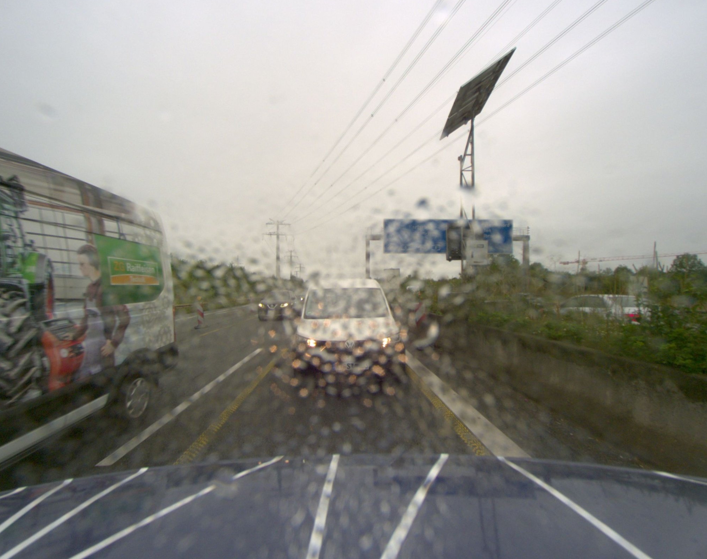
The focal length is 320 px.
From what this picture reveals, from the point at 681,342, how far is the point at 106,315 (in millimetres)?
5452

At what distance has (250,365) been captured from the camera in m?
7.20

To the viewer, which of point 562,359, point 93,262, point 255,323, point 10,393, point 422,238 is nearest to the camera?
point 10,393

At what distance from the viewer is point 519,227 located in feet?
136

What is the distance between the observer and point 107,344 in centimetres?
309

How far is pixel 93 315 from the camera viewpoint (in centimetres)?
295

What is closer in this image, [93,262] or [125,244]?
[93,262]

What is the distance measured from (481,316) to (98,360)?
6.22m

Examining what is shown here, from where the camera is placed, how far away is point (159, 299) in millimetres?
4126

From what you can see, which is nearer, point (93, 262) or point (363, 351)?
point (93, 262)

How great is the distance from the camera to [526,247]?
137 ft

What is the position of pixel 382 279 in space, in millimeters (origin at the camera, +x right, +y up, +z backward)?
(2148, -70, -25082)

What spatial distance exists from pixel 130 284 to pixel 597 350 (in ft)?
18.8

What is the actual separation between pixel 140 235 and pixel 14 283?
5.86ft

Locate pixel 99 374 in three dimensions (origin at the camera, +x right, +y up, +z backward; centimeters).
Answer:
(-250, -93, -298)

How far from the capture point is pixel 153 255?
415 centimetres

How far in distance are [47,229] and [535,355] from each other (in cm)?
558

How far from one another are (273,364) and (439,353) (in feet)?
13.3

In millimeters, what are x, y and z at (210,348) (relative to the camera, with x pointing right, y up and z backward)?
(-4419, -2127, -9569)

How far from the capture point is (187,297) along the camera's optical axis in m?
34.8

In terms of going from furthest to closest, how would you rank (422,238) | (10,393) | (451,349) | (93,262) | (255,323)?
(422,238)
(255,323)
(451,349)
(93,262)
(10,393)

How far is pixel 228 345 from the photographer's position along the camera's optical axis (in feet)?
32.6

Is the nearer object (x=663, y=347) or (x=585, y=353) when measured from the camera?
(x=663, y=347)
